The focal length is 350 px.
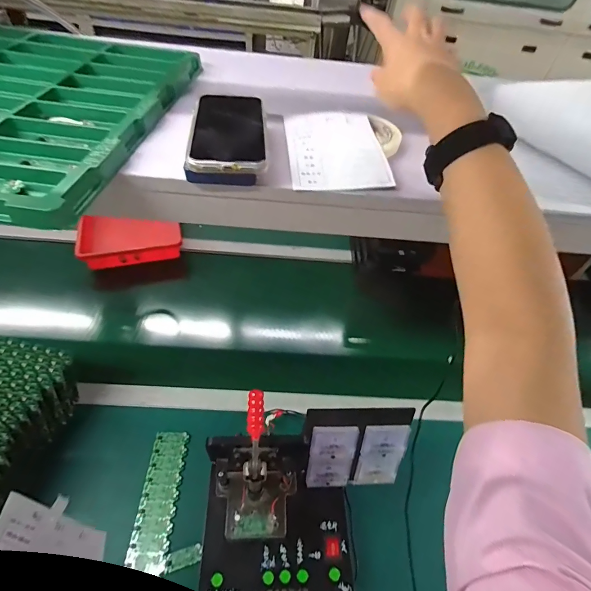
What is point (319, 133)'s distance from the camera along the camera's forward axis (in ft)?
1.345

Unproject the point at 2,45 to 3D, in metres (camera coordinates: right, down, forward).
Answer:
(-0.394, -0.336, 0.464)

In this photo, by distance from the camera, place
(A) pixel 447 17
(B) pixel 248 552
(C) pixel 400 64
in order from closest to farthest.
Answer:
1. (C) pixel 400 64
2. (B) pixel 248 552
3. (A) pixel 447 17

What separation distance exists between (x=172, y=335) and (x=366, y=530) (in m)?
0.853

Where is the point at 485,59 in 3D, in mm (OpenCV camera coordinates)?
(1178, -1462, 2138)

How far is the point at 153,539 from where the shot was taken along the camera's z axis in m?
0.531

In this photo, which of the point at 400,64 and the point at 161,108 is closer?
the point at 400,64

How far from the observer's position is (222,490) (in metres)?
0.479

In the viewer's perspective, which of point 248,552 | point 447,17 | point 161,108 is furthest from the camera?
point 447,17

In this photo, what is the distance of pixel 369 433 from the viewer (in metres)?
0.502

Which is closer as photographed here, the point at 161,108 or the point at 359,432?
the point at 161,108

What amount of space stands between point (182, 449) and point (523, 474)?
55.7 centimetres

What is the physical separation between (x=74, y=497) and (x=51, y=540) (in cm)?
35.2

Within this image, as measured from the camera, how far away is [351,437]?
1.619ft

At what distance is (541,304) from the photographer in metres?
0.234

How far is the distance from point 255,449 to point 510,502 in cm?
26.1

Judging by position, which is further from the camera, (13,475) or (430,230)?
(13,475)

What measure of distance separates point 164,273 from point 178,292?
0.540 ft

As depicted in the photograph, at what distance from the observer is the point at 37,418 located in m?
0.539

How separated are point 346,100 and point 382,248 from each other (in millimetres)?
366

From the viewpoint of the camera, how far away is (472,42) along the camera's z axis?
2097 millimetres

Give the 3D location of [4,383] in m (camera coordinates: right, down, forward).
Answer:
(-0.448, 0.136, 0.533)

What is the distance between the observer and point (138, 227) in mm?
904
